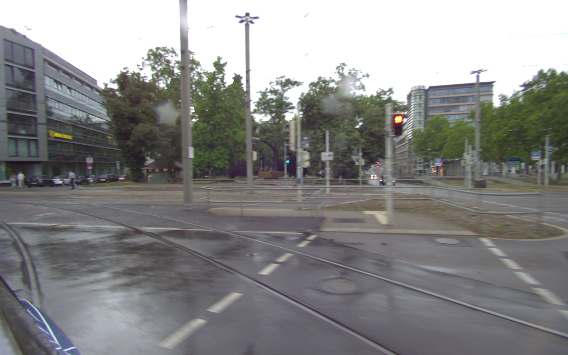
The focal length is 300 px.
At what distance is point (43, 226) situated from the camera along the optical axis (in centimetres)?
911

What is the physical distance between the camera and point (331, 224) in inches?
337

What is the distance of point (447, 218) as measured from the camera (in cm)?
937

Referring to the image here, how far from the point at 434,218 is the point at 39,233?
1149cm

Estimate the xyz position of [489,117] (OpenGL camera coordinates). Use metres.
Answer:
(35.61, 9.81, -50.05)

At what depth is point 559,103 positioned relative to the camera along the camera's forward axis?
31.6 meters

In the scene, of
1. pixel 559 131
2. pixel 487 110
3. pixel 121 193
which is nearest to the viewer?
pixel 121 193

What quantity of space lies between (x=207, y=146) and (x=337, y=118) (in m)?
17.8

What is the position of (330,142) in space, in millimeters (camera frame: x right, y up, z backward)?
(5900, 3846, -34161)

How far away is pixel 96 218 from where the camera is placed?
10863mm

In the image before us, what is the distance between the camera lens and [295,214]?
35.6 ft

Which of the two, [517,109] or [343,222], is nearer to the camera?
[343,222]

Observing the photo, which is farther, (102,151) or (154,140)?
(102,151)

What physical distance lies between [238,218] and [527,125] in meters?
43.1

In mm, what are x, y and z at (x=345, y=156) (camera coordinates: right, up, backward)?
(7199, 2101, -32437)

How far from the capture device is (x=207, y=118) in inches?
1357

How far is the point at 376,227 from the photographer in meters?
7.80

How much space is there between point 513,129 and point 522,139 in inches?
75.7

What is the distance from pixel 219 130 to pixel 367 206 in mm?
22042

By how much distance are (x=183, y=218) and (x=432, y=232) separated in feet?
25.6

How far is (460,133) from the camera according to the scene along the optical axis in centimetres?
7070

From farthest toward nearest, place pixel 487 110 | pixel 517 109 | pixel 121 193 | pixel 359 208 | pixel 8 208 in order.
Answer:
pixel 487 110, pixel 517 109, pixel 121 193, pixel 8 208, pixel 359 208

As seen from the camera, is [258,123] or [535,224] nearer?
[535,224]
